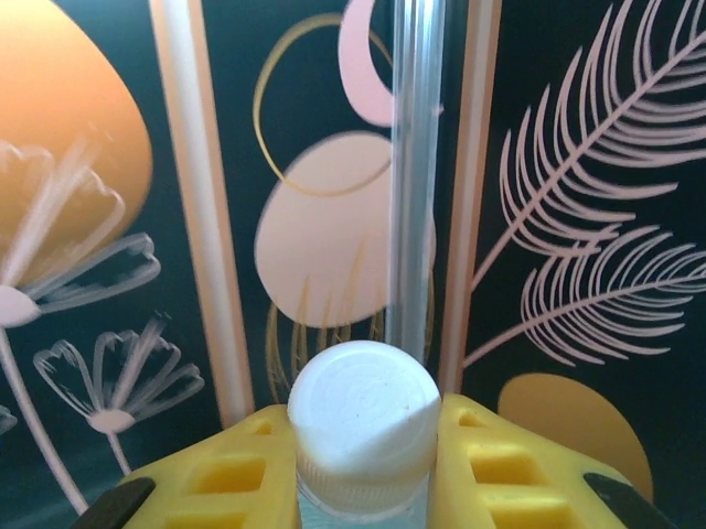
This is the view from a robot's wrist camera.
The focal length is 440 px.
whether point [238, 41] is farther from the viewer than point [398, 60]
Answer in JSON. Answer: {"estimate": false}
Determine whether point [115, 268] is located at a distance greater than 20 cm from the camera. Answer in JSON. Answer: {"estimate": true}
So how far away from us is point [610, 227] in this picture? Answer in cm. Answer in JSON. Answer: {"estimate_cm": 36.8}
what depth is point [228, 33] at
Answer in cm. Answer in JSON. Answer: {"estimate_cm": 39.9}
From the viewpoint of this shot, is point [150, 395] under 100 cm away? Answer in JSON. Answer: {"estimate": true}
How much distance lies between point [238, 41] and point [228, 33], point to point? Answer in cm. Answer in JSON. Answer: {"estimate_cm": 1.1}
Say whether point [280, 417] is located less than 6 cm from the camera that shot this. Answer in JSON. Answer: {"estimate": false}
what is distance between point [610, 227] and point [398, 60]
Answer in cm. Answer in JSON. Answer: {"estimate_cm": 29.0}
